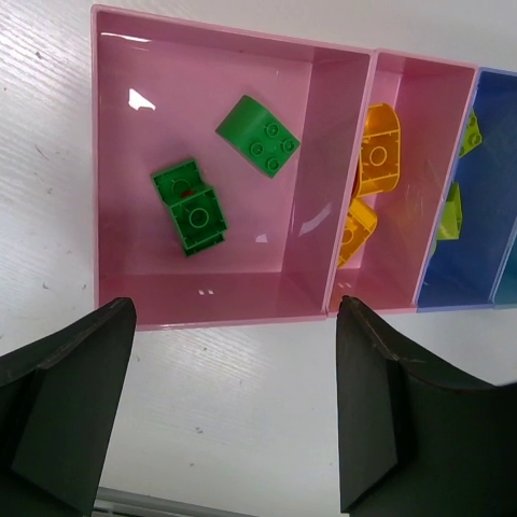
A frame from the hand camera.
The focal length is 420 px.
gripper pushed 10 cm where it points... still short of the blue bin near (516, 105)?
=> yes
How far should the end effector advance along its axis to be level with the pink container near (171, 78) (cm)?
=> 18.0 cm
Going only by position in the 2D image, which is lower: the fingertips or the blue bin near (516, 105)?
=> the fingertips
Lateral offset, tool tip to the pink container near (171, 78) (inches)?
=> left 1.4 in
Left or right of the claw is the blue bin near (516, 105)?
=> right
